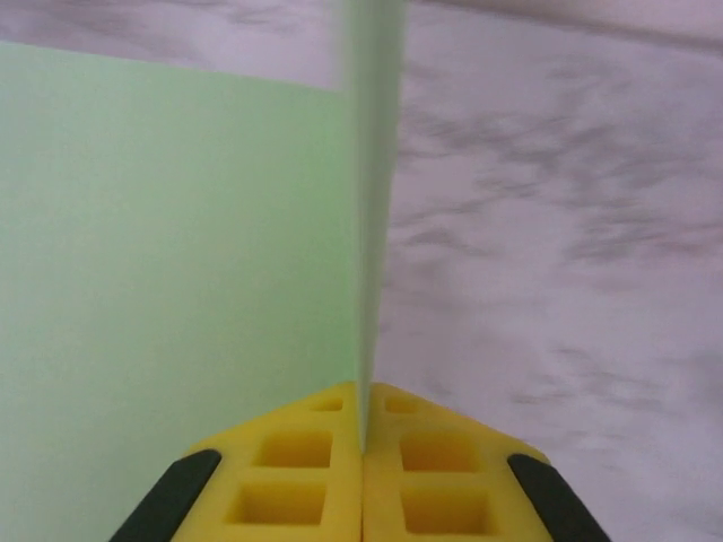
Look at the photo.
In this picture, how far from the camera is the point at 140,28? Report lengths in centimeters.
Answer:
31.7 cm
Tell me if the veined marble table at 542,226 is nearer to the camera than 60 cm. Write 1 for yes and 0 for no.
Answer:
1
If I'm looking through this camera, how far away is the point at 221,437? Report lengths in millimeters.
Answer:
67 mm
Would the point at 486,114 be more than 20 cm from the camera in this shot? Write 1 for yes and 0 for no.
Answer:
1
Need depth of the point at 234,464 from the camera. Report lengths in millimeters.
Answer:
60 mm
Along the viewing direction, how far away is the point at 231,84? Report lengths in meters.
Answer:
0.318 m
